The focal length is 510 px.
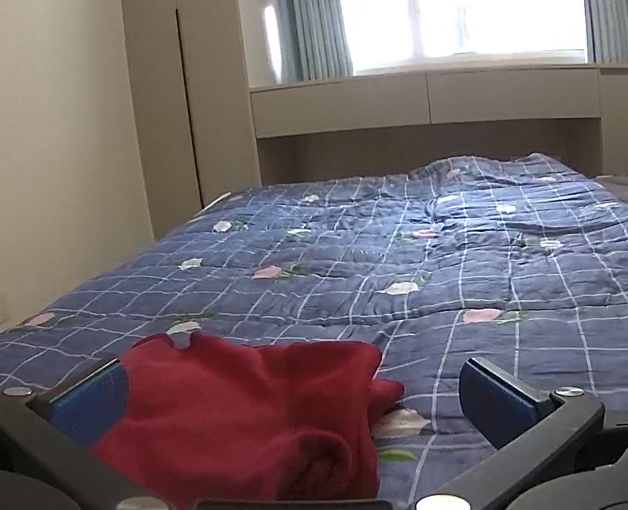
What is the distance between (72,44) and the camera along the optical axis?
1705 millimetres

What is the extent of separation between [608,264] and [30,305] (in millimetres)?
1622

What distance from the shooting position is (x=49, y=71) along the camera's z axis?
159.9 cm

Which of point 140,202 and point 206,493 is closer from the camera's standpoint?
point 206,493

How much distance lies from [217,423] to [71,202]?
5.387 ft

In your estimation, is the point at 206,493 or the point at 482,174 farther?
the point at 482,174

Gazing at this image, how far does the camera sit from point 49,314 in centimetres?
70.0

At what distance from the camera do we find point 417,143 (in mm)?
2045

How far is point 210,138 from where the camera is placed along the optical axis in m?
2.089

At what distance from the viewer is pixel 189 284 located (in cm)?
78.1

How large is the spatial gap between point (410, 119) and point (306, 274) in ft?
4.270

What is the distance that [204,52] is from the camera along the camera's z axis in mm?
1982

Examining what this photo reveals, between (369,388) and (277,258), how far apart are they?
519 mm

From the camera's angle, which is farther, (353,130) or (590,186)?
(353,130)

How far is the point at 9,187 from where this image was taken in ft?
4.758

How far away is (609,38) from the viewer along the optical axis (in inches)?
76.91

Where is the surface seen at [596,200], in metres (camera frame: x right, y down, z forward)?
(0.570, -0.104, 0.920)

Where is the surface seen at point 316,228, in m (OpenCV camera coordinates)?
(0.006, -0.054, 1.044)

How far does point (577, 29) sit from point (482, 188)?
156.5 centimetres

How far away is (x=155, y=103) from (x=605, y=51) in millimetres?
2075

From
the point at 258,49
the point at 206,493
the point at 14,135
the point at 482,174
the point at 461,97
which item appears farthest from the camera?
the point at 258,49

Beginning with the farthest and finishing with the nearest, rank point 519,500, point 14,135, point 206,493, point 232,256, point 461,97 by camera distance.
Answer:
point 461,97 → point 14,135 → point 232,256 → point 206,493 → point 519,500

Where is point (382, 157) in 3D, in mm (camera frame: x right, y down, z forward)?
(289, -407, 2120)
